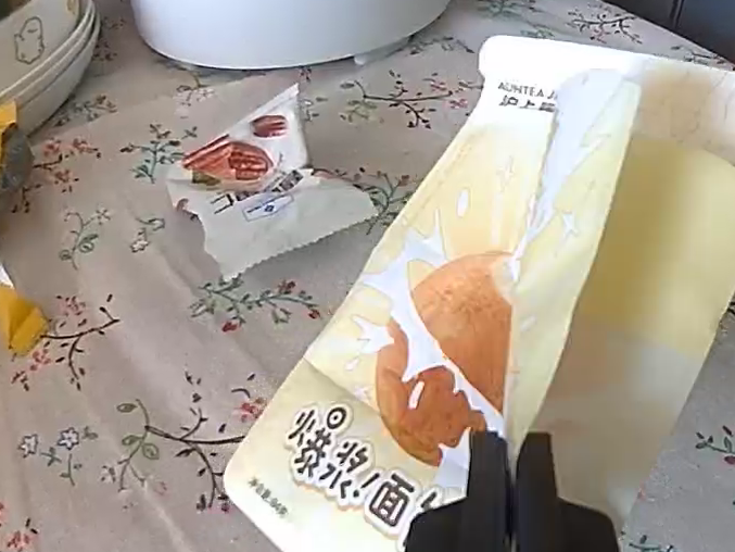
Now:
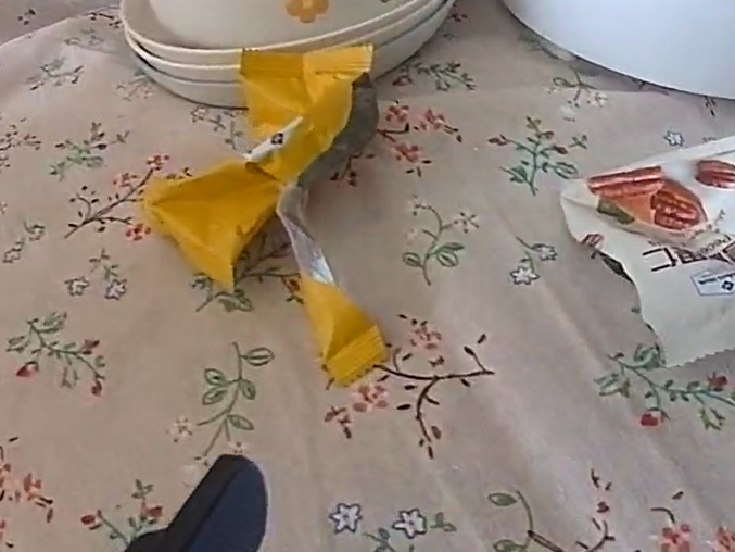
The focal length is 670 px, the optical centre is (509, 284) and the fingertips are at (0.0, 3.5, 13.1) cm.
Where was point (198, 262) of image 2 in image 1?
out of view
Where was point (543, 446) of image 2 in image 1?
[154, 364]
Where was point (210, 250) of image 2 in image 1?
out of view
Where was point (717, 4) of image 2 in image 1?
out of view
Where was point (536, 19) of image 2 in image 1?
[158, 42]
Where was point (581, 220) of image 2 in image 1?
[178, 192]
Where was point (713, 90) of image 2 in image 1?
[306, 60]
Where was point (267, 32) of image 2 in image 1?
out of view
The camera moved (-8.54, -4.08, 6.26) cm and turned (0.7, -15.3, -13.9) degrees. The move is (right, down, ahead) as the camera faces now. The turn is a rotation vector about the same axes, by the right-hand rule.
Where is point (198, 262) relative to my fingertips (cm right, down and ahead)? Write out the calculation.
Same point in image 1: out of view, so can't triangulate
Depth ≈ 21.5 cm
Right of the camera ≈ -10.8 cm
Down from the camera ≈ -0.8 cm
Offset = (right, down, depth) - fingertips = (-10.8, -0.8, 21.5) - (0.0, 3.5, 13.1) = (-10.8, -4.3, 8.4) cm
Is that point where the fingertips would close? no
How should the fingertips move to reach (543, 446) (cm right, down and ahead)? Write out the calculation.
Same point in image 1: (154, 364)
Lens distortion: too large to triangulate
Depth ≈ 19.6 cm
Right of the camera = (x - centre x) · depth / focal length = (543 - 509) · 19.6 / 670 = 1.0 cm
Down from the camera = (y - centre y) · depth / focal length = (446 - 284) · 19.6 / 670 = 4.7 cm
Offset = (right, down, depth) - fingertips = (1.0, 4.7, 19.6) - (0.0, 3.5, 13.1) = (1.0, 1.2, 6.5) cm
Is that point where the fingertips would close? no
